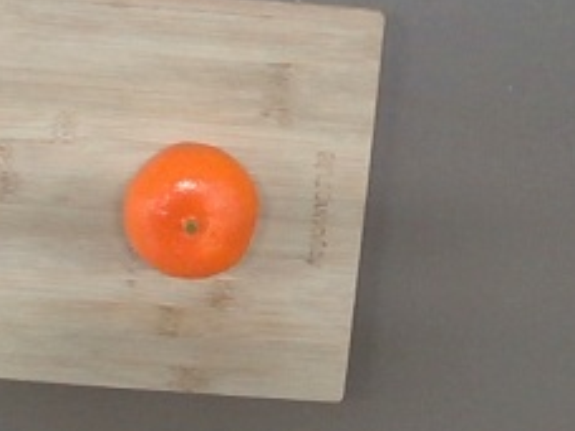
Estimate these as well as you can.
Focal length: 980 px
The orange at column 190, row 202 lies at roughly 52 centimetres from the camera.
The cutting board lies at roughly 56 centimetres from the camera.
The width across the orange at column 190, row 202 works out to 7 centimetres.
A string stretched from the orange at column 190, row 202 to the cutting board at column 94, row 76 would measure 10 centimetres.
